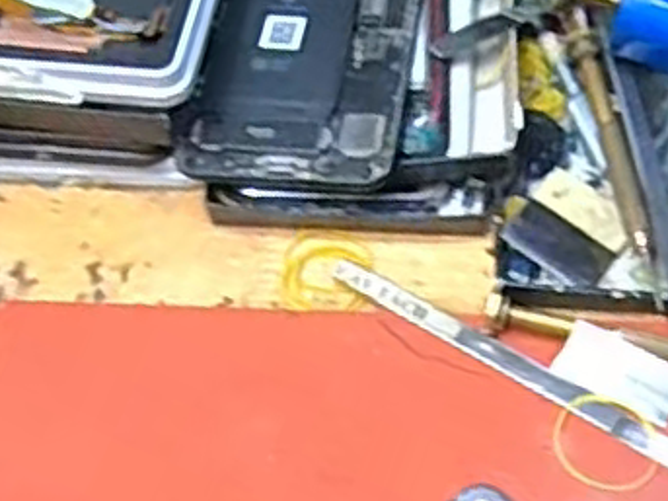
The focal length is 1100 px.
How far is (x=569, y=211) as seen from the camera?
378 millimetres

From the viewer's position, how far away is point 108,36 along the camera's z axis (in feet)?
1.209

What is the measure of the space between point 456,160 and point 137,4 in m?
0.120

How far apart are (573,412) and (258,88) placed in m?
0.155

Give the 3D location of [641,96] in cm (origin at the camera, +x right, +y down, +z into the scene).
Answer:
(11.2, -5.6, 39.4)

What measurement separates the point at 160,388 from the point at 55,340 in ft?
0.131

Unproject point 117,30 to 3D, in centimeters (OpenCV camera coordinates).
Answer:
(-7.1, -7.3, 36.9)

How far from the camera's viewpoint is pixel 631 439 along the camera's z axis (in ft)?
1.120

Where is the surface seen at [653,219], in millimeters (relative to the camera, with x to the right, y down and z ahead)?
(107, -10, 363)

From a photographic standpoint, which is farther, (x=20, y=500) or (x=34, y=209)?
(x=34, y=209)

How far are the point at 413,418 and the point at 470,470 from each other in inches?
0.98

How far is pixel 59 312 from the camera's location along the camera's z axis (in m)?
0.383

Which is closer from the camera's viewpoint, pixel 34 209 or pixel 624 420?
pixel 624 420

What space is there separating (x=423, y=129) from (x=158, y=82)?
9.0 centimetres

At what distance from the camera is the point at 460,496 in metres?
0.335

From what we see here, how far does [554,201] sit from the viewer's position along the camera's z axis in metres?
0.380

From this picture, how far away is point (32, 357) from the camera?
373 millimetres

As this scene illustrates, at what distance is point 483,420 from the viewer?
13.69 inches

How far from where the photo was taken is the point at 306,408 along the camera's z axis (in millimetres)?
359

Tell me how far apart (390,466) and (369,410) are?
2.1 cm
